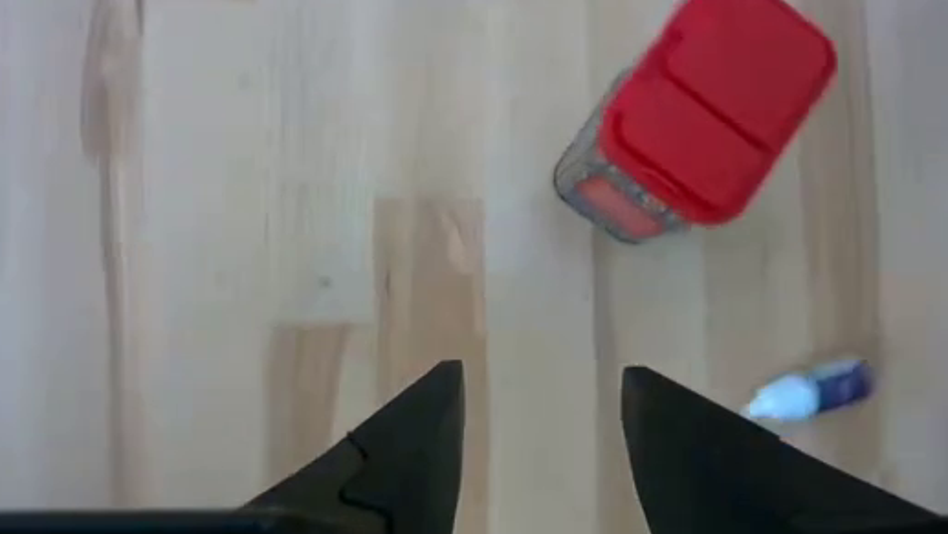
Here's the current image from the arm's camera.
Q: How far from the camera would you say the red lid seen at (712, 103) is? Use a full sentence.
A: Relative to the camera, the red lid seen at (712, 103) sits at a depth of 16.2 cm.
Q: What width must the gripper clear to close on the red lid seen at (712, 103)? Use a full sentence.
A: The span of the red lid seen at (712, 103) from edge to edge is 6.4 cm.
